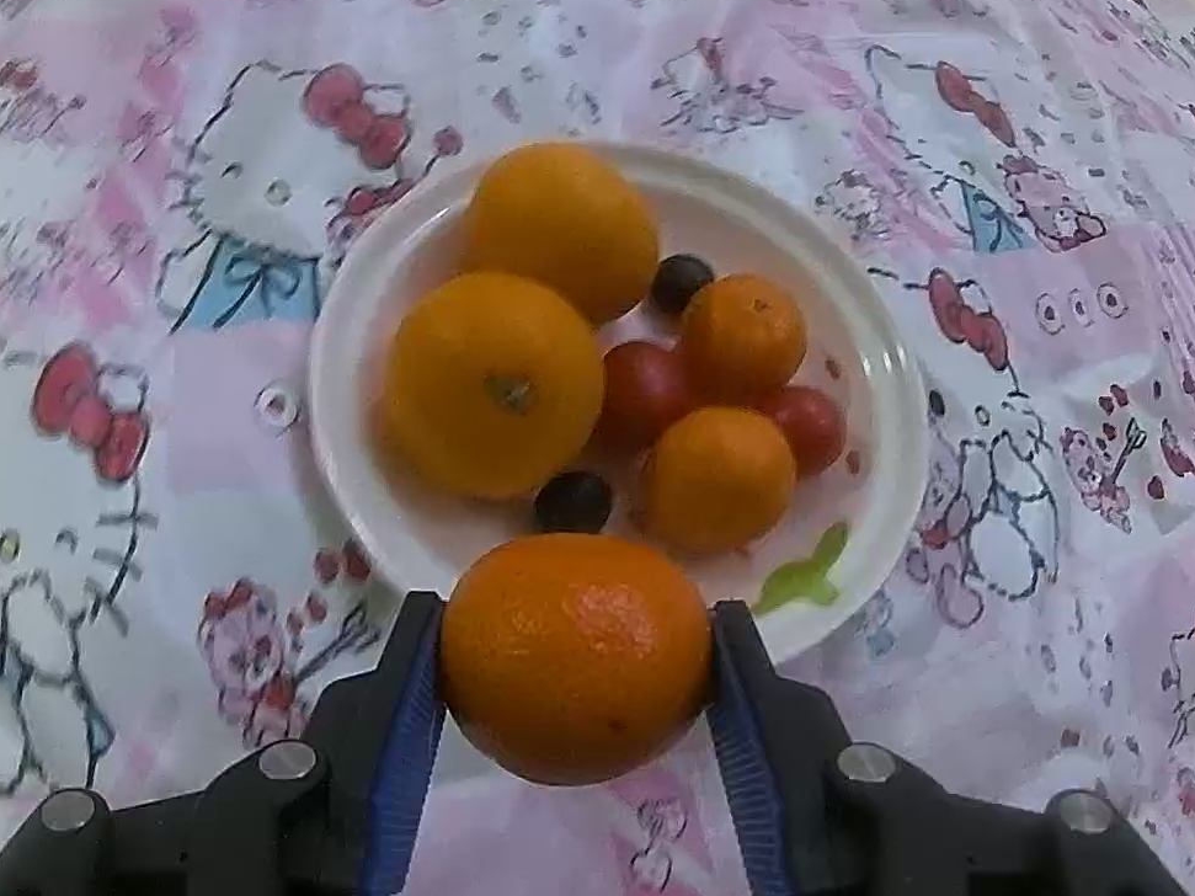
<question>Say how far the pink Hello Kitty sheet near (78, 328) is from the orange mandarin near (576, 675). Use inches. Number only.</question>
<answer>7.9</answer>
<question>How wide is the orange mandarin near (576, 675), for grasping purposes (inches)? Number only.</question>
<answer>1.5</answer>
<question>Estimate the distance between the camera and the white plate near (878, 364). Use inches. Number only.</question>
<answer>9.9</answer>
